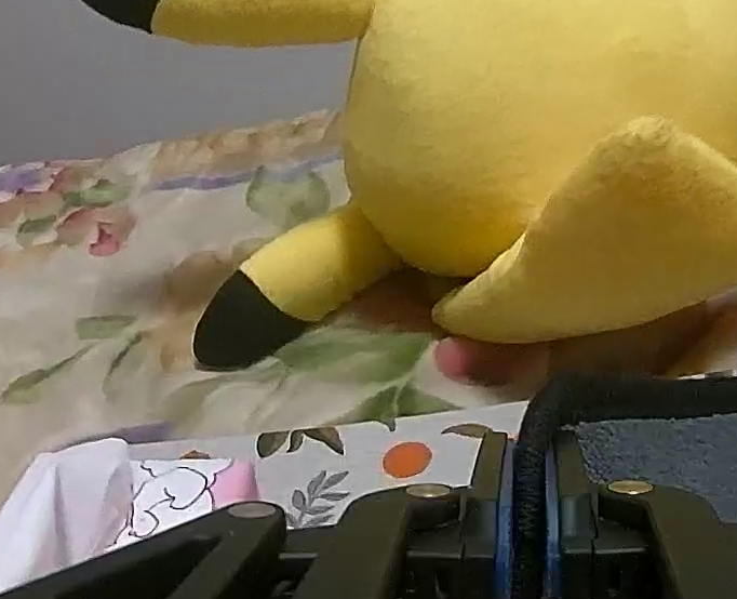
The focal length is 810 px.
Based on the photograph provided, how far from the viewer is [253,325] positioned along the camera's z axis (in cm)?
45.6

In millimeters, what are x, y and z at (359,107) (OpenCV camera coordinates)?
(-6, -97, 404)

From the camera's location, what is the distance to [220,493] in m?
0.257

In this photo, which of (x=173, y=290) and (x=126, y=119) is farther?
(x=126, y=119)

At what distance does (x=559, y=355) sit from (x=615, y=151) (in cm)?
13.5

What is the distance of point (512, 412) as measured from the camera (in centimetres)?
34.6

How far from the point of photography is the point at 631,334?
1.289ft

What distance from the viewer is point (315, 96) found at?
4.850 feet

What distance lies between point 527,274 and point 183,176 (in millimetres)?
433

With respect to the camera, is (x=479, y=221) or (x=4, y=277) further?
(x=4, y=277)

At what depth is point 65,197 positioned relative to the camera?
0.686 meters

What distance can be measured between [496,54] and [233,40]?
0.452 ft

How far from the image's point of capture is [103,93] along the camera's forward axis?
1.500 meters

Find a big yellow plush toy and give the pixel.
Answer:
(637, 101)

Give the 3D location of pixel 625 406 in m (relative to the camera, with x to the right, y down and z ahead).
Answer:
(0.054, 0.023, 0.165)

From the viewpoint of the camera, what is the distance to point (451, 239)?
39.8 cm

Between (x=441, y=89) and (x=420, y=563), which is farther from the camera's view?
(x=441, y=89)

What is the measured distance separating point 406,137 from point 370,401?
131mm
